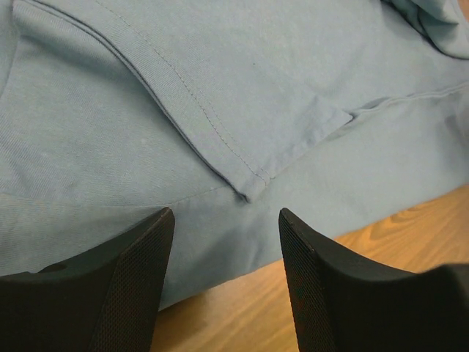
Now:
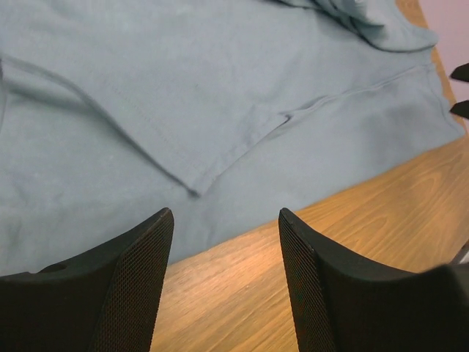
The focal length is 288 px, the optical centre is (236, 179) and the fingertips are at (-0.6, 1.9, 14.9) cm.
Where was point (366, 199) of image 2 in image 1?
[440, 227]
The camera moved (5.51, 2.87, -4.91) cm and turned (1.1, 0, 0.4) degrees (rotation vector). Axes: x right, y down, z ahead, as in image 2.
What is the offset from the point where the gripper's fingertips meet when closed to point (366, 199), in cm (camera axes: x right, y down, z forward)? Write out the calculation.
Same point in image 1: (440, 227)
Lens distortion: small
With the camera's turn undone = (440, 227) rotated by (-1.1, 0, -0.4) degrees = (441, 231)
Shift in x = 441 - 366 = 75 px
Pixels from centre = 441 - 236 = 205 px
Depth = (focal length × move right - pixels from centre × move ahead) / shift = (288 × 5.51 - 205 × (-4.91)) / 75 = (1586.88 - (-1006.55)) / 75 = 2593.43 / 75 = 34.6 cm
Right of the camera = (x - centre x) × depth / focal length = (366 - 236) × 34.6 / 288 = 15.6 cm
Down from the camera = (y - centre y) × depth / focal length = (199 - 179) × 34.6 / 288 = 2.4 cm
Offset = (right, down, depth) - fingertips = (15.6, 2.4, 34.6) - (-0.6, 1.9, 14.9) = (16.2, 0.5, 19.7) cm
Between the fingers? no
